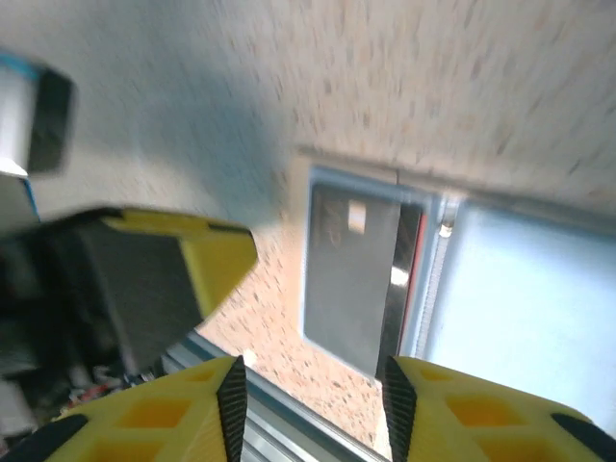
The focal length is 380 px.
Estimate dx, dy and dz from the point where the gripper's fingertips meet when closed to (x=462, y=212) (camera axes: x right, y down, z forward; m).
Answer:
(0.055, -0.043, 0.045)

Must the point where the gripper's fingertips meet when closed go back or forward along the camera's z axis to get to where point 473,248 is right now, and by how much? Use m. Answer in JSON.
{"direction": "forward", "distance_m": 0.046}

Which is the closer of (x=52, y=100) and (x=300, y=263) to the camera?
(x=52, y=100)

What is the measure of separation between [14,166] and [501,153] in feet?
0.567

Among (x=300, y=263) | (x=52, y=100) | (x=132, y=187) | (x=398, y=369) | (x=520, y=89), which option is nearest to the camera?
(x=398, y=369)

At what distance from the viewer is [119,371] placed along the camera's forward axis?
14.9 cm

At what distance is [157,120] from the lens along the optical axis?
26.5cm

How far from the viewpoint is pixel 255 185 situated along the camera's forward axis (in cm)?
21.4

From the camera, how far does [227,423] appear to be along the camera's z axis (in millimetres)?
77

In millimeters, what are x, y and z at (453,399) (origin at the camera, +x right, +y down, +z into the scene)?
(27, 31, 70)

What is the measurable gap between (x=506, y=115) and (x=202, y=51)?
0.168m

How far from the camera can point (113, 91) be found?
0.978 ft

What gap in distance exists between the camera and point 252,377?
0.920 ft

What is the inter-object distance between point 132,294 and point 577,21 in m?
0.168

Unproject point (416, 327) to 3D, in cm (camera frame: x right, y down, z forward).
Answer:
(4.6, 4.0, 16.3)

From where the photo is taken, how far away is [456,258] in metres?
0.143

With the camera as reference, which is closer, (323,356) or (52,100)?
(52,100)

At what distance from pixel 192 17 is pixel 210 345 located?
239mm

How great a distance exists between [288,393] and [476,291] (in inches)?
6.17

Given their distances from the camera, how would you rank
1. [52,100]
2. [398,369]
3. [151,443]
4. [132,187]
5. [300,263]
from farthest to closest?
[132,187] → [300,263] → [52,100] → [398,369] → [151,443]

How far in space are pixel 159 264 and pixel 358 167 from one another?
9.1cm

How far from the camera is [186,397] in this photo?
0.071 m

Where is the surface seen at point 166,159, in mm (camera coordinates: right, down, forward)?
(-103, -55, 271)

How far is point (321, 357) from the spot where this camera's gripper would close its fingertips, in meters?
0.128

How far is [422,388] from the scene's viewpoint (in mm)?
72

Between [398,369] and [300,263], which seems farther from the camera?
[300,263]

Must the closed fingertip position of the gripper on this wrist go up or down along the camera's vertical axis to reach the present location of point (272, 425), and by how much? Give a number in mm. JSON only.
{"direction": "down", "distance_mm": 106}
